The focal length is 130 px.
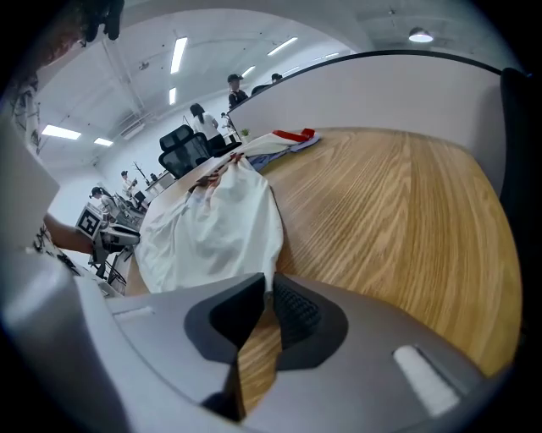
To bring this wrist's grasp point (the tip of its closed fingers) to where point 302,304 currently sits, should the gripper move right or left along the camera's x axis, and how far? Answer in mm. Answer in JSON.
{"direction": "right", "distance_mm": 26}

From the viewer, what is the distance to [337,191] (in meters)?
0.17

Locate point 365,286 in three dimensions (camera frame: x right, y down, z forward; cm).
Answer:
(7.4, 6.0, 8.0)

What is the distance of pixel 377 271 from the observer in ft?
0.27

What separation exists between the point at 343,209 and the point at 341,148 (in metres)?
0.21

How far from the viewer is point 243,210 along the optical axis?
0.618 feet

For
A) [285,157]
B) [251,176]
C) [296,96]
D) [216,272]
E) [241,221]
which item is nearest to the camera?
[216,272]

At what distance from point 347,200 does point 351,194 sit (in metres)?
0.01

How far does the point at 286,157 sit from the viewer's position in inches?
12.56

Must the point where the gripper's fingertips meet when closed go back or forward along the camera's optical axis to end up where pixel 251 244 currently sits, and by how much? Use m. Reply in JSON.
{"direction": "forward", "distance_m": 0.028}

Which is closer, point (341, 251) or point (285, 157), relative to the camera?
point (341, 251)

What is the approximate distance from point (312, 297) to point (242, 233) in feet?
0.35

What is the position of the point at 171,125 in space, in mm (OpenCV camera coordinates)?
(-3769, -3240, 3557)

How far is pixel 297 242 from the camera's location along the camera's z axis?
0.437ft

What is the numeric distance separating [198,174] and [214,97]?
6.12m

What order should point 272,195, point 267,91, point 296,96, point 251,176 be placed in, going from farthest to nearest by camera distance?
point 267,91 → point 296,96 → point 251,176 → point 272,195

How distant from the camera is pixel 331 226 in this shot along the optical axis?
0.13 m

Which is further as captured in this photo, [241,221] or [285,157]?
[285,157]

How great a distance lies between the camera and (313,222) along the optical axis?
14.4 cm

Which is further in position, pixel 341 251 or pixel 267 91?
pixel 267 91

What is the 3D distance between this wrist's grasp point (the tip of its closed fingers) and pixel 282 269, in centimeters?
2.1

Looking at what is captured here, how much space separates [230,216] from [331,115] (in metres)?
0.52

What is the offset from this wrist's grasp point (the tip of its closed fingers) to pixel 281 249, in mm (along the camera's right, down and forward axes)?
(18, -12, 27)

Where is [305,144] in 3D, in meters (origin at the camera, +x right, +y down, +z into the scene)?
(0.093, -0.185, 0.325)

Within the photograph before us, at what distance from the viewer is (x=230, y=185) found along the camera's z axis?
0.24 meters

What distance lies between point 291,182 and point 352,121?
0.40m

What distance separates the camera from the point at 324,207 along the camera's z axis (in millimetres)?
154
